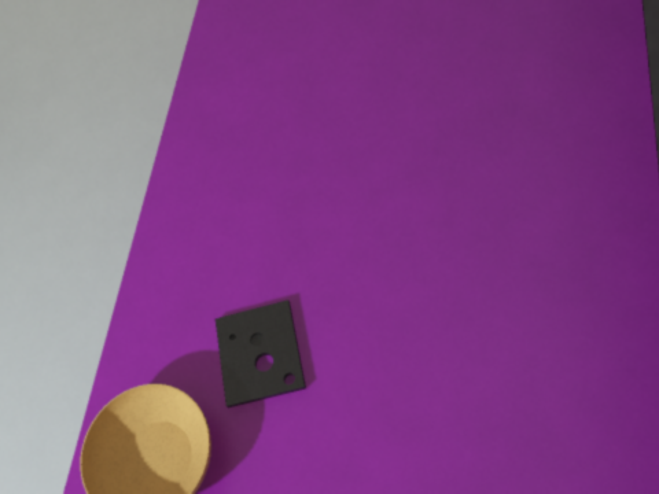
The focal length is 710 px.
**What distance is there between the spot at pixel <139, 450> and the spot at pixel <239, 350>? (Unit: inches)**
6.1 in

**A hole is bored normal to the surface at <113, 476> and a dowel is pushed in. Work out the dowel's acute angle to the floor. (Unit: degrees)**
59°

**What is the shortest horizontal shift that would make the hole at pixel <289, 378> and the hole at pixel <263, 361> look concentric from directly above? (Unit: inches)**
1.4 in

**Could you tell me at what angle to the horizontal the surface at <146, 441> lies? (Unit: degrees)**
0°

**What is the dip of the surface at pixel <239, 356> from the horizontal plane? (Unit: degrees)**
0°

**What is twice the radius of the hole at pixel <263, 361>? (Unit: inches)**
0.9 in

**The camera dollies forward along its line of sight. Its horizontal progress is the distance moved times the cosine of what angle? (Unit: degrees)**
61°

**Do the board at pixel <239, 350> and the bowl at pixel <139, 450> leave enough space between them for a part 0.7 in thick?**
Yes

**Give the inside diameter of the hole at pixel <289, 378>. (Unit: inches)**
0.5 in

